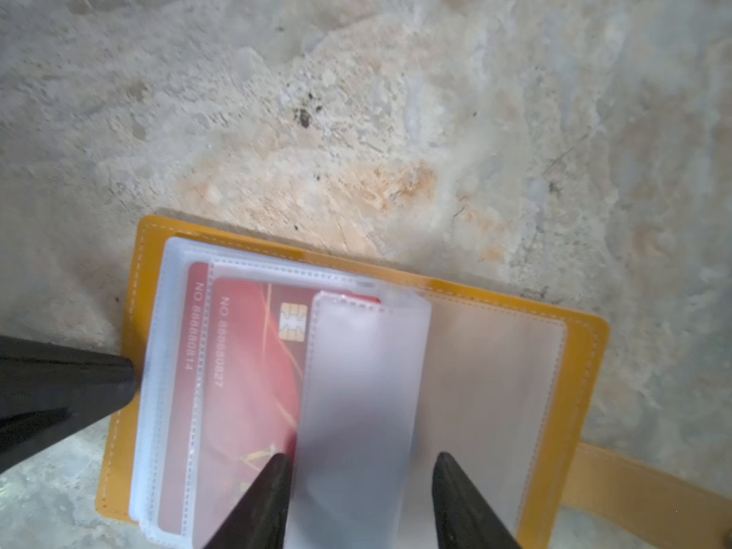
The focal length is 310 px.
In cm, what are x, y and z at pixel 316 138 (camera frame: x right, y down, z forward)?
(-1.8, -4.4, 11.1)

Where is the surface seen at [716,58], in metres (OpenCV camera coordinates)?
(0.115, -0.066, 0.110)

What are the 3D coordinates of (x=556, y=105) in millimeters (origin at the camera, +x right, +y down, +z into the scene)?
(64, -53, 111)

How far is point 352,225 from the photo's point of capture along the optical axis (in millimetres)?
111

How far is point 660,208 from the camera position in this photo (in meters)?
0.110

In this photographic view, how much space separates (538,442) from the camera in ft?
0.352

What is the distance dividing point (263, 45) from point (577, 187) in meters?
0.118

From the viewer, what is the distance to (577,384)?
10.8 centimetres

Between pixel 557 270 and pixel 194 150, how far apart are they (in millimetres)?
134

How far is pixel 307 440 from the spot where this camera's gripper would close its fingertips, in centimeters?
1.6

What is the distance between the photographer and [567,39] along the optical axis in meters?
0.111

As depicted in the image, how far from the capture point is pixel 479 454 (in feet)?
0.351

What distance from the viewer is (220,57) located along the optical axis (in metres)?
0.112

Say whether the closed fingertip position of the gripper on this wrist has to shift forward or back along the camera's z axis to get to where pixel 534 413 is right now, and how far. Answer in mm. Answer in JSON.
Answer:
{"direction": "forward", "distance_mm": 17}

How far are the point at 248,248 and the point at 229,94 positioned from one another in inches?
2.03

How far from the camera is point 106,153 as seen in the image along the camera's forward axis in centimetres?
11.2

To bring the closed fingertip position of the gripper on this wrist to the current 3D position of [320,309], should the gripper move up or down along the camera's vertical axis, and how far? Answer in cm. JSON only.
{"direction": "up", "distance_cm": 4.6}

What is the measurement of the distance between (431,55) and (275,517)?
138 mm

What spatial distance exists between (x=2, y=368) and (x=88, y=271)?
4.6cm

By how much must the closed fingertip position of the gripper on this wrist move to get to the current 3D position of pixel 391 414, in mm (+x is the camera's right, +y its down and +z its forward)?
(12, -17, 1)

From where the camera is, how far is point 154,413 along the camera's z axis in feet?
0.320

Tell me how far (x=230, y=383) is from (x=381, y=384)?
1.89 inches
